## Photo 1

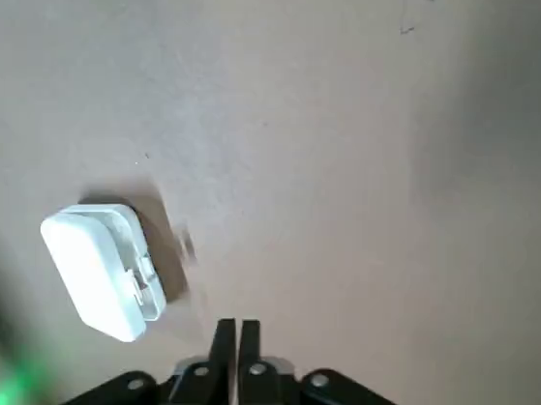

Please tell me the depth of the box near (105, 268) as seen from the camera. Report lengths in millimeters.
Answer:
Approx. 275 mm.
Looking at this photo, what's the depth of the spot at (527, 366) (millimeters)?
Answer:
Approx. 254 mm.
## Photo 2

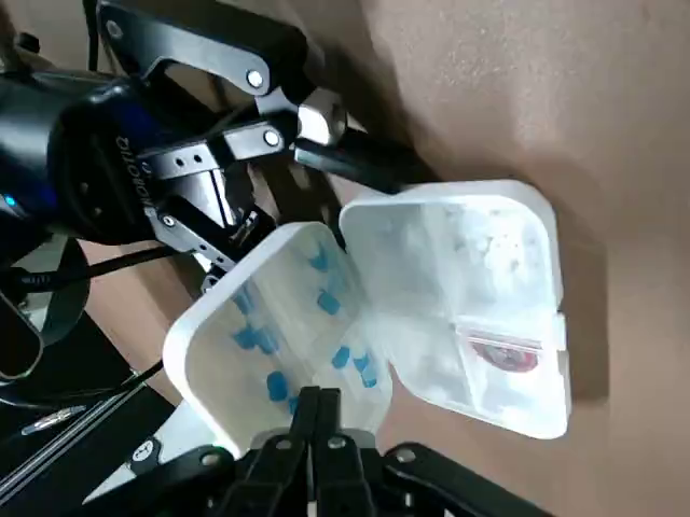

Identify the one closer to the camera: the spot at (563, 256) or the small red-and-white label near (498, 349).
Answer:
The spot at (563, 256).
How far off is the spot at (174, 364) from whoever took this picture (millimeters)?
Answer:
Approx. 131 mm.
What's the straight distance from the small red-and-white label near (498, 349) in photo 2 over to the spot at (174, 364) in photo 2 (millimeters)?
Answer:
Approx. 115 mm.
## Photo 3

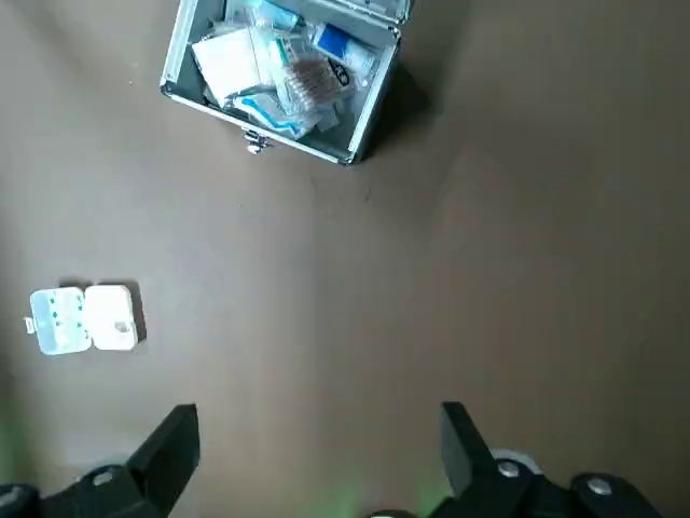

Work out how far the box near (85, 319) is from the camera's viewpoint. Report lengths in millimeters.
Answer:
Approx. 695 mm.
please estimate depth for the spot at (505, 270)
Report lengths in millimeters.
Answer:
Approx. 614 mm.
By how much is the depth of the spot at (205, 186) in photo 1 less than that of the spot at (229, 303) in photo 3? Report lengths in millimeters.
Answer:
406 mm.
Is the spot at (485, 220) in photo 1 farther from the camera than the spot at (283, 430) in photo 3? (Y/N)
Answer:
N.
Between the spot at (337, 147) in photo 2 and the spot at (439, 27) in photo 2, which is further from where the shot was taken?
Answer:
The spot at (337, 147) in photo 2.
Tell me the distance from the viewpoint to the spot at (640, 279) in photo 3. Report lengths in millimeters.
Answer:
Approx. 595 mm.
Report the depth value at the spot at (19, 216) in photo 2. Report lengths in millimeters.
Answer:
Approx. 172 mm.
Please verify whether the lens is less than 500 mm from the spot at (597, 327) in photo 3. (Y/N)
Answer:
N.
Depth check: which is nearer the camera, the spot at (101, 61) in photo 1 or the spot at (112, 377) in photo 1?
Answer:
The spot at (101, 61) in photo 1.
